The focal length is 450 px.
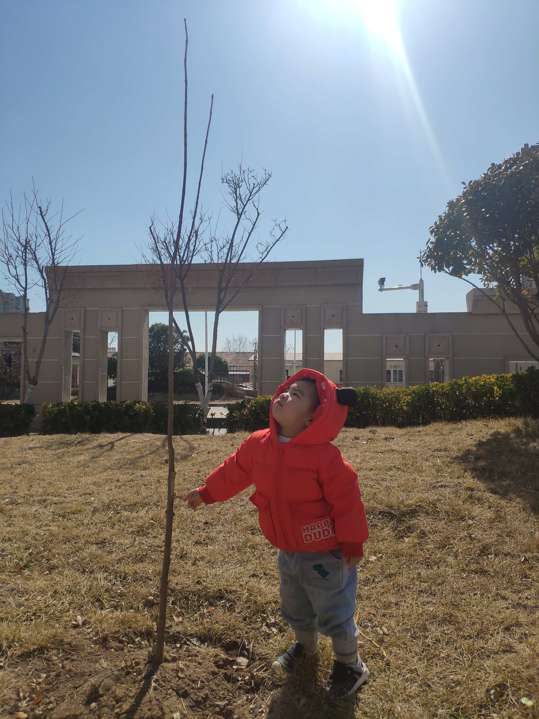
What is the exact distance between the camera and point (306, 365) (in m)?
13.3

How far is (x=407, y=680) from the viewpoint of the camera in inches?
77.8

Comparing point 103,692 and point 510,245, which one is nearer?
point 103,692

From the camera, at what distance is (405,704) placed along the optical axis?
5.95ft

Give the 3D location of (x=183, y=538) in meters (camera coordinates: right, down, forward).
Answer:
(-0.65, 1.36, 3.44)

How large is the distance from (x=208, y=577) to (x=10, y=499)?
2.65m

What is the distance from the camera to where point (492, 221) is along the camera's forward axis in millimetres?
6305

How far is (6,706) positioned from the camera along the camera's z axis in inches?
64.9

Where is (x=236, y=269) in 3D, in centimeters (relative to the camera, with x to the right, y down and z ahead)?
(-90, -249, 1250)

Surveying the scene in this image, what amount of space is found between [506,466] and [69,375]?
13.0 m

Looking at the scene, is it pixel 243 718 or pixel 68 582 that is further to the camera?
pixel 68 582

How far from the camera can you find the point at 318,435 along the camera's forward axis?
185 cm

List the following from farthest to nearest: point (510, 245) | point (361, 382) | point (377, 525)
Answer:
1. point (361, 382)
2. point (510, 245)
3. point (377, 525)

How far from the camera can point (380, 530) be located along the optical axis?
11.7 ft

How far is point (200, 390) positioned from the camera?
34.1ft

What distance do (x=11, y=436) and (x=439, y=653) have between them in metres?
8.93

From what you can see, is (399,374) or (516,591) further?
(399,374)

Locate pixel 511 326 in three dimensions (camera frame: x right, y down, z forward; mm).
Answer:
(4025, -552, 7520)

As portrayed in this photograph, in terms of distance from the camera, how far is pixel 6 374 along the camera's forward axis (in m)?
23.5

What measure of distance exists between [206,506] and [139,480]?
126 centimetres

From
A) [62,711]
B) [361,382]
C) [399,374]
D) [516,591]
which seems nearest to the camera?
[62,711]

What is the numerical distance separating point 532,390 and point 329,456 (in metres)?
6.58

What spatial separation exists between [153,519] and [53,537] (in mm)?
770
